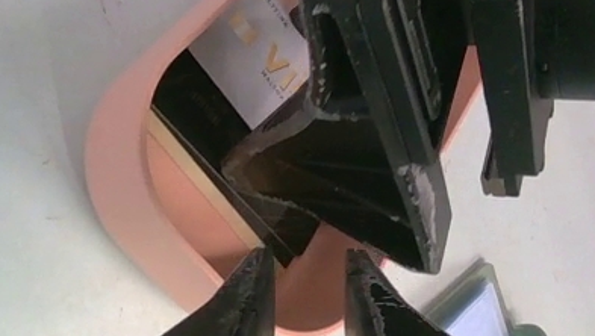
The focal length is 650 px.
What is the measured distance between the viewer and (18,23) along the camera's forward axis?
0.193 m

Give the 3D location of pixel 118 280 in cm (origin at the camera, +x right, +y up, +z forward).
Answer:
(-5.5, -3.5, 20.1)

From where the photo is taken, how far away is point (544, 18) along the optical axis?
5.69 inches

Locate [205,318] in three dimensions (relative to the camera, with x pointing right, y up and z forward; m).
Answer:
(-0.014, -0.023, 0.100)

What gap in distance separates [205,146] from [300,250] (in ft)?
0.177

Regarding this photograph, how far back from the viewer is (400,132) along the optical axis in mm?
139

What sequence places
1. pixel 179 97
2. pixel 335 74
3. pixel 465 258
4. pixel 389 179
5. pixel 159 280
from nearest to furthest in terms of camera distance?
1. pixel 335 74
2. pixel 389 179
3. pixel 159 280
4. pixel 179 97
5. pixel 465 258

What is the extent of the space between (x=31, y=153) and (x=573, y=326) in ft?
1.103

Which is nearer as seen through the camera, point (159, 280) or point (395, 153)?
point (395, 153)

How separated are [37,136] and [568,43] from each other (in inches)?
5.73

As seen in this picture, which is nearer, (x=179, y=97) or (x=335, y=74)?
(x=335, y=74)

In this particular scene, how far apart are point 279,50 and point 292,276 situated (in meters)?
0.087

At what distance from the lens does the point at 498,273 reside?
13.62 inches

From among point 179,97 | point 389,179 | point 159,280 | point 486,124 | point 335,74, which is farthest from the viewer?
point 486,124

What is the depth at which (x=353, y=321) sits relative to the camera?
0.105m

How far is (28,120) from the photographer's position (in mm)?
190

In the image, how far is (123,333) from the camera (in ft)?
0.655

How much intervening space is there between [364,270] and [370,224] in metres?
0.066

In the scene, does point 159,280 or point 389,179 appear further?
point 159,280

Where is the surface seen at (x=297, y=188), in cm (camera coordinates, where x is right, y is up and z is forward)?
(0.0, -0.7, 20.3)

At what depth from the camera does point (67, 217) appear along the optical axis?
0.634ft

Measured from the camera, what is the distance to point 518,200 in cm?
36.9
